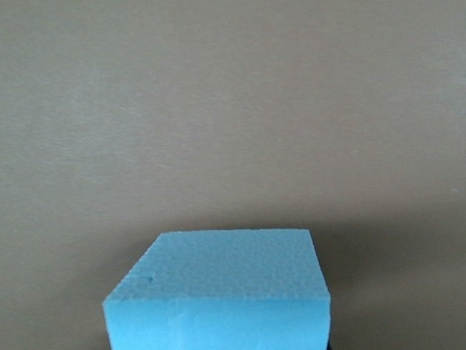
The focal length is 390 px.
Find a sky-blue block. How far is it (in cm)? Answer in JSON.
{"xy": [220, 310], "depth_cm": 10.3}
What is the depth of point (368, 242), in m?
0.17
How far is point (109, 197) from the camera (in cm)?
15.8
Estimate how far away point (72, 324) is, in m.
0.16
